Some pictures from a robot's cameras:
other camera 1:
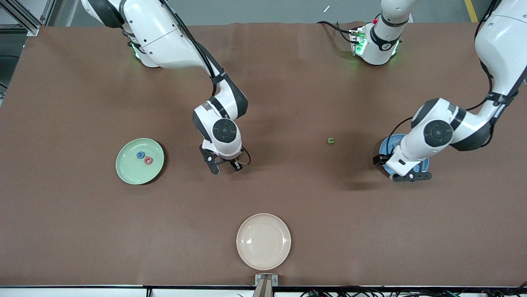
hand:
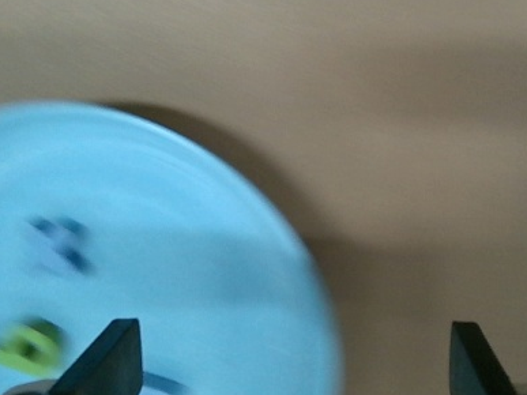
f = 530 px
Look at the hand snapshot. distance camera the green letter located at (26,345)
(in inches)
Approx. 9.2 in.
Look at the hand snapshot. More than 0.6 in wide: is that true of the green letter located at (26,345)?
Yes.
